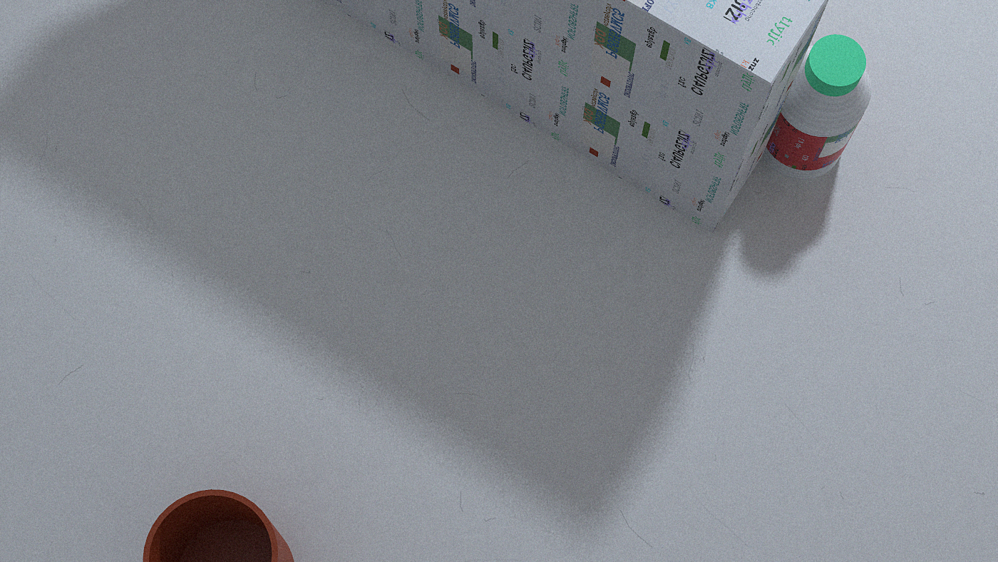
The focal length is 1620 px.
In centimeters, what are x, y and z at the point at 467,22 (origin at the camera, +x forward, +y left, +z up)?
(88.2, 1.7, 14.1)

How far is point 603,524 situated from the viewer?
0.884 meters

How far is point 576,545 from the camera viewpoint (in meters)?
0.880

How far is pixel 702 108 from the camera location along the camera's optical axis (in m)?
0.804

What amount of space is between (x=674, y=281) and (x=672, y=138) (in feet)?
0.342

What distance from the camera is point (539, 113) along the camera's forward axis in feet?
3.062

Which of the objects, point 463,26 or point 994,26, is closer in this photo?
point 463,26

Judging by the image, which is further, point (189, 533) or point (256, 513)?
point (189, 533)

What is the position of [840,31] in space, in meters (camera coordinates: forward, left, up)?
(0.976, -0.206, 0.150)

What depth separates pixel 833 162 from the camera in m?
0.938

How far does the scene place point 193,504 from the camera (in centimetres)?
81.9

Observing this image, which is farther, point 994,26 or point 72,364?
point 994,26

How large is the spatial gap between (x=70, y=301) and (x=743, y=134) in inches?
15.46

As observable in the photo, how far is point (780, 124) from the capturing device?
0.899 m

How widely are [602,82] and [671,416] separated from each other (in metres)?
0.192

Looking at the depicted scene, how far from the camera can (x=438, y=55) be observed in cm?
94.7

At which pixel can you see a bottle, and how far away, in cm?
(820, 109), 86.7 cm

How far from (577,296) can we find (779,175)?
0.141 m
